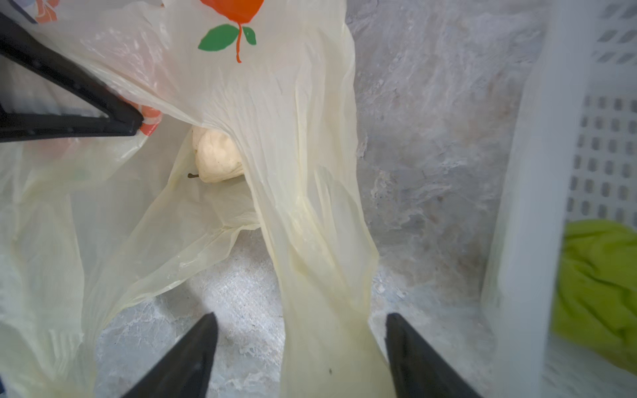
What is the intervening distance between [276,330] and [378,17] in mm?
314

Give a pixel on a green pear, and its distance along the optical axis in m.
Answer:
[219, 157], 0.200 m

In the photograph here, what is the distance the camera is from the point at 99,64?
0.403ft

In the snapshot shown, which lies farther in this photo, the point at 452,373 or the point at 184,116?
the point at 184,116

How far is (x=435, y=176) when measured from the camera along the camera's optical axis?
7.87 inches

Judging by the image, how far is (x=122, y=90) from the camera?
0.132m

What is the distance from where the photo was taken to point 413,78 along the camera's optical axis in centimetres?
21.7

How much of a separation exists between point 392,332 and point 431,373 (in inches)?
0.98

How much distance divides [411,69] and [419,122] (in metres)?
0.053

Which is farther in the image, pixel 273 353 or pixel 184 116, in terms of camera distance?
pixel 273 353

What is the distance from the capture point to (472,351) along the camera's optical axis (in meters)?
0.175

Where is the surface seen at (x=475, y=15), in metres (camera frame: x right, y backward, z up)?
(0.164, -0.213, 0.164)

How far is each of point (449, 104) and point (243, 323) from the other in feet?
0.908

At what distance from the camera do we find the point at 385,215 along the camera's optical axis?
205 millimetres

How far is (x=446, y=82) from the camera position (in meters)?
0.210

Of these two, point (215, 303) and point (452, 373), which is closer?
point (452, 373)

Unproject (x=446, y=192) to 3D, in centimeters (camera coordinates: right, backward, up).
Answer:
(12.5, -19.6, 0.6)

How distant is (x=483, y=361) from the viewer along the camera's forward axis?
0.566 feet
